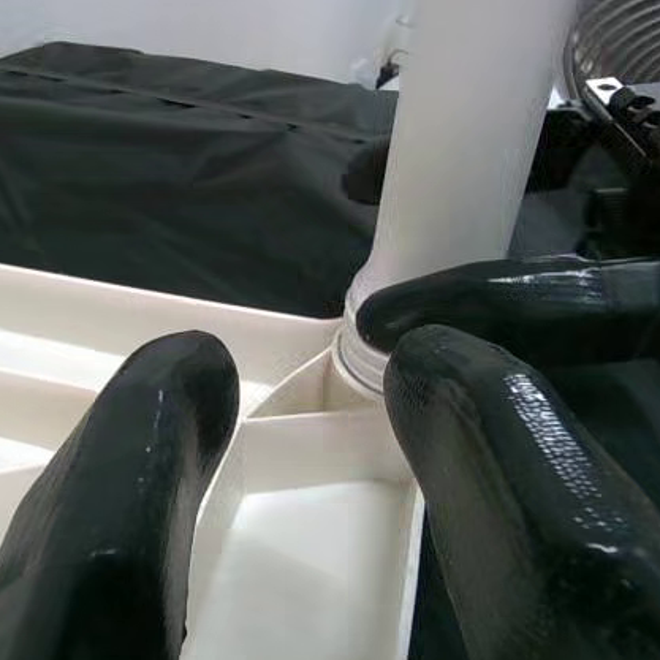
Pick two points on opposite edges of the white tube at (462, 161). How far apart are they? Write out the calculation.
Actual span ≈ 3.8 cm
Edge pixels: (393, 141), (525, 179)
Span in pixels = √((525 − 393)² + (179 − 141)²) = 137 px
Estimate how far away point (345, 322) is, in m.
0.19
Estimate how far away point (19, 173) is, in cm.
35.5
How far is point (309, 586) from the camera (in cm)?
16.5
